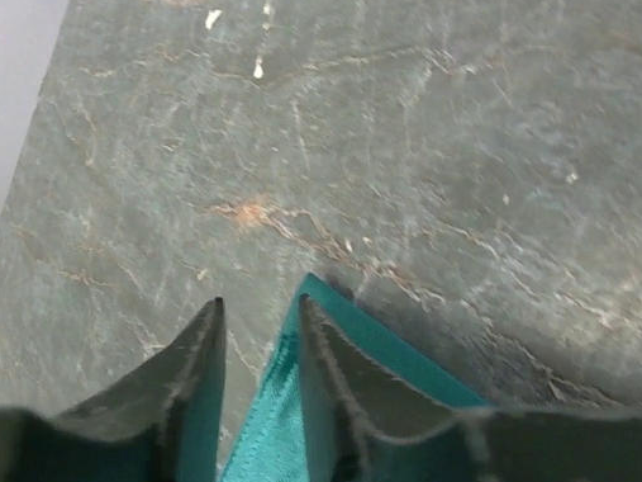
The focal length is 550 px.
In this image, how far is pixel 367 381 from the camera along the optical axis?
0.09 m

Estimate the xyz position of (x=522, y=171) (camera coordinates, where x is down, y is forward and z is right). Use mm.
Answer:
(-17, 140, 49)

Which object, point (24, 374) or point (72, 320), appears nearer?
point (72, 320)

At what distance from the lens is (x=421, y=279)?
0.16m

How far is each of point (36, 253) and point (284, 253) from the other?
0.25 meters

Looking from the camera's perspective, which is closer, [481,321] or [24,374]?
[481,321]

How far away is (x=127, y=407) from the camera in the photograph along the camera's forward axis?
75 millimetres

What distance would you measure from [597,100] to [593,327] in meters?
0.05

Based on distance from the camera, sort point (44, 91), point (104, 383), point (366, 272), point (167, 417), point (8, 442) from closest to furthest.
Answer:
point (8, 442)
point (167, 417)
point (366, 272)
point (104, 383)
point (44, 91)

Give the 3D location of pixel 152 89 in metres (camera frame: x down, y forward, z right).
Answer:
(-0.077, 0.272, -0.086)

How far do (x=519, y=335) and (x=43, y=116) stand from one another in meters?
0.36

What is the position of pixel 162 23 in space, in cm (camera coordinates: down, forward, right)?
(-11.0, 27.1, -8.0)

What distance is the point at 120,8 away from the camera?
0.31 m

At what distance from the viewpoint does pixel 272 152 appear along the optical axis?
0.20 m

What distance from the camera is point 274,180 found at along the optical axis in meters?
0.20

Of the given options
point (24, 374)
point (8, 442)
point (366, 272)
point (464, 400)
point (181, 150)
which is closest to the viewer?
point (8, 442)

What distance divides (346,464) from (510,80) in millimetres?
108

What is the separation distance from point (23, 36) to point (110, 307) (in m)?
0.28

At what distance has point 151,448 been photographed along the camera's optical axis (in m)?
0.06

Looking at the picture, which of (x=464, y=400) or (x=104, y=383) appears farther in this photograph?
(x=104, y=383)

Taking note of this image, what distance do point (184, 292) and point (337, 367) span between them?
15.0cm

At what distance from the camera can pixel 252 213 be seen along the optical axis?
0.683 feet

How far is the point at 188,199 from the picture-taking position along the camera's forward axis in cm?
23.9
